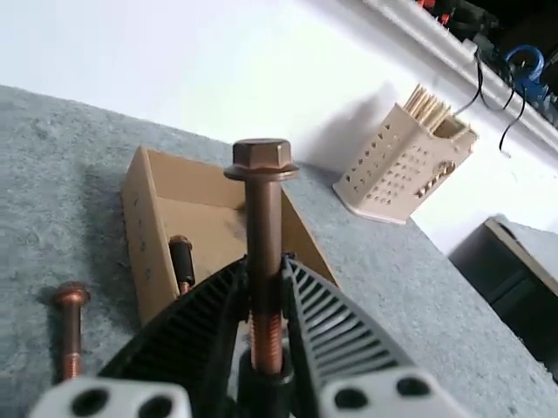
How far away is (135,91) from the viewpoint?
1.515ft

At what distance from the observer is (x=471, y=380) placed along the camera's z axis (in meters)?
0.438

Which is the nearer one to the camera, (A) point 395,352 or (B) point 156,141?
(A) point 395,352

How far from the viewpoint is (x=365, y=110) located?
0.653 metres

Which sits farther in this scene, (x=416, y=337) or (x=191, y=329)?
(x=416, y=337)

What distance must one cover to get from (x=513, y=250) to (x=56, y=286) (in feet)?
4.421

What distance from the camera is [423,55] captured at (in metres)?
0.621

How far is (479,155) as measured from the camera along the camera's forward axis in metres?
0.905

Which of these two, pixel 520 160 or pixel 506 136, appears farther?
pixel 520 160

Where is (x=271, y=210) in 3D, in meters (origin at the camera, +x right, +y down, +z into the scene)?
(-0.002, 0.000, 0.106)

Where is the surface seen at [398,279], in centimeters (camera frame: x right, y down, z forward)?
(16.3, 9.5, 53.7)

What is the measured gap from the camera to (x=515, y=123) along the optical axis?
34.26 inches

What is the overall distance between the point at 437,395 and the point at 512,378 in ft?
1.735

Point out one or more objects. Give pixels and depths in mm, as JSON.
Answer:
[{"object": "bolt", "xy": [262, 210], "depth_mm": 105}]

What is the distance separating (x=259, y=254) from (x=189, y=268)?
20.9 centimetres

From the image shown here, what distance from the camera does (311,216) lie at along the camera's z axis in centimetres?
54.2

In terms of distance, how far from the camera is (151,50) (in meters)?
0.437

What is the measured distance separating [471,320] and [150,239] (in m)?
0.479
